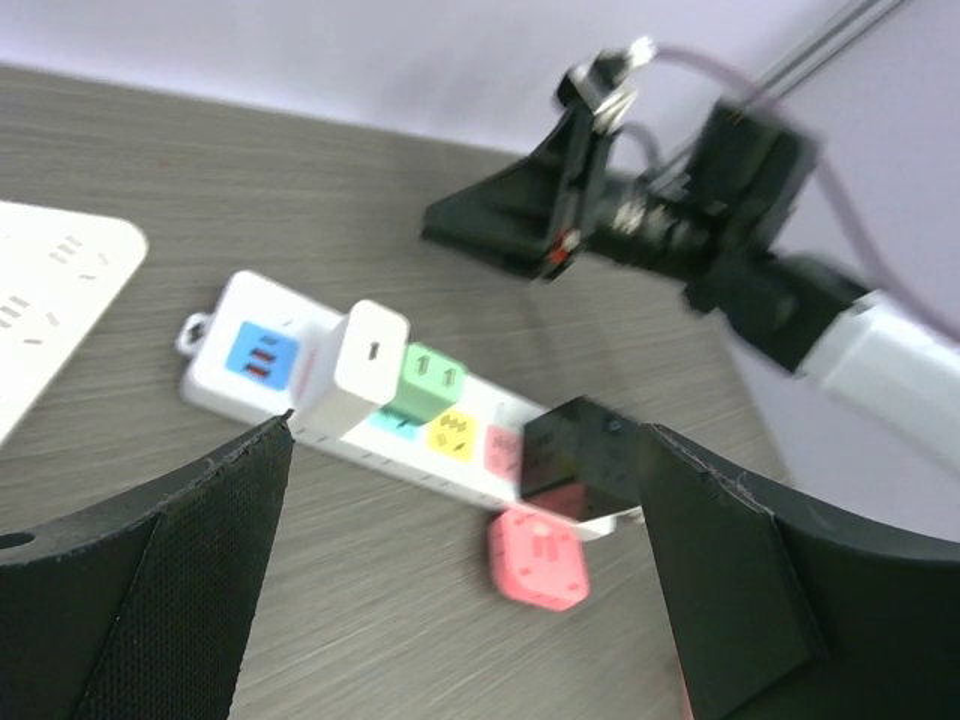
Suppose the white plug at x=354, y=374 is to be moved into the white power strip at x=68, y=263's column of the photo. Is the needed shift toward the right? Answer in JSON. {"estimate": "no"}
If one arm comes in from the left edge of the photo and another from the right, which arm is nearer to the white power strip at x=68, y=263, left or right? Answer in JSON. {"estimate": "left"}
